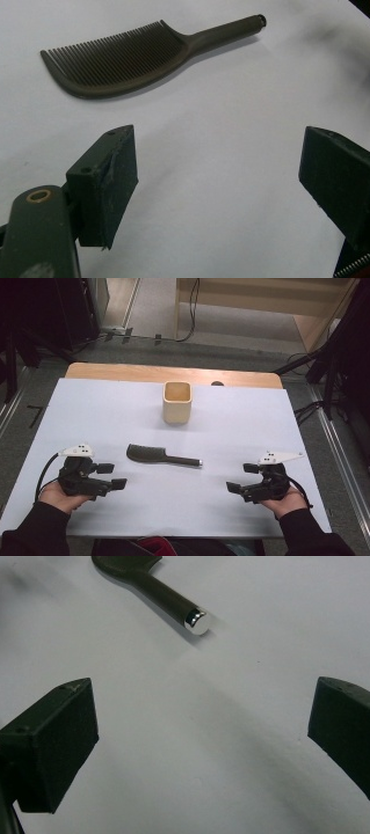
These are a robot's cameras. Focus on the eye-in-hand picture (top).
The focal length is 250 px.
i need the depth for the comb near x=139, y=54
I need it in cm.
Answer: 19.6 cm
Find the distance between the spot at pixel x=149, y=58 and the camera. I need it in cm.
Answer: 19.8 cm
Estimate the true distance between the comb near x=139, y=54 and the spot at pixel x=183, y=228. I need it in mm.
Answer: 132 mm
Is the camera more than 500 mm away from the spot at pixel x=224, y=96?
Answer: Nope
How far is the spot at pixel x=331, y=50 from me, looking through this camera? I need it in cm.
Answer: 34.1 cm
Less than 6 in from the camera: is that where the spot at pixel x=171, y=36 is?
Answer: Nope
